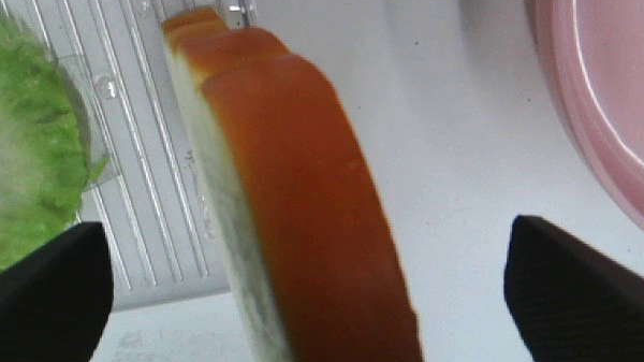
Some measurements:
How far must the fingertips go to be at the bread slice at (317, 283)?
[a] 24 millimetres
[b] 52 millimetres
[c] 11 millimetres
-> b
